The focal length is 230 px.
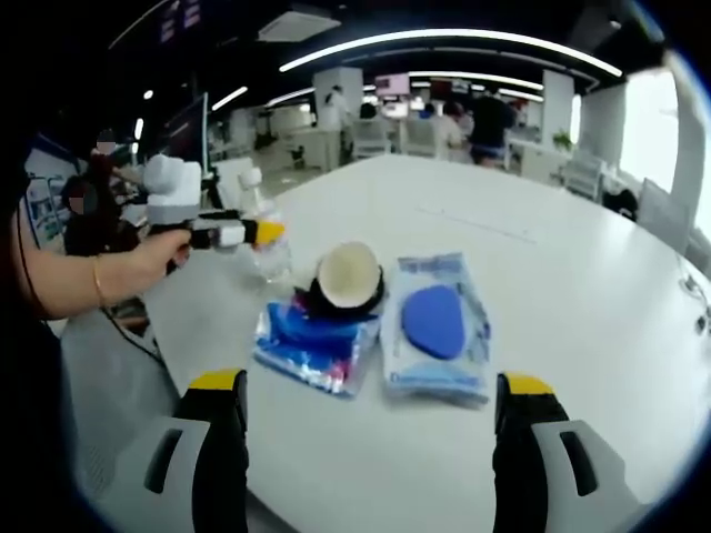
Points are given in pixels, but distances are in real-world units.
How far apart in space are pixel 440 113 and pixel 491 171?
230.3cm

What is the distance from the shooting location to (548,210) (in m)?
0.531

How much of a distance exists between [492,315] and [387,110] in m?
3.697

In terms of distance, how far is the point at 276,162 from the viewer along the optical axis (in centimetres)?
447.2

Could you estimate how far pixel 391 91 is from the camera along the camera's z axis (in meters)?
2.734

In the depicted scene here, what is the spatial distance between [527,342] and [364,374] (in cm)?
20.1

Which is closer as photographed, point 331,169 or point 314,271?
point 314,271

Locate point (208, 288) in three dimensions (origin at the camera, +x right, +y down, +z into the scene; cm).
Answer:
(-28.8, 3.1, 35.7)

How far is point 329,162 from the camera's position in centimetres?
345.8

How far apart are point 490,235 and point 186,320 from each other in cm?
58.2

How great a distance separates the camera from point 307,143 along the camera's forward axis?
12.134 feet

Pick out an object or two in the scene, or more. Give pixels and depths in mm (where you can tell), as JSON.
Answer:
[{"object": "white table", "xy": [579, 288]}, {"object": "pale packet", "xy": [436, 321], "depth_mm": 262}, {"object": "blue packet", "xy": [314, 340], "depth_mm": 241}, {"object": "paper cup", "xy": [350, 273], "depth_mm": 265}]

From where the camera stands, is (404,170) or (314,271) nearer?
(314,271)

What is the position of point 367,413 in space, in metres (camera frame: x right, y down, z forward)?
(0.000, 0.135, 0.195)

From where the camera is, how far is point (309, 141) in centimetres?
362.1

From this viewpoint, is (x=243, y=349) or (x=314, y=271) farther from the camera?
(x=314, y=271)

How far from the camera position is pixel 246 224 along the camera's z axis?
25.5cm

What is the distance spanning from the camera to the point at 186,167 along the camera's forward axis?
0.176 metres
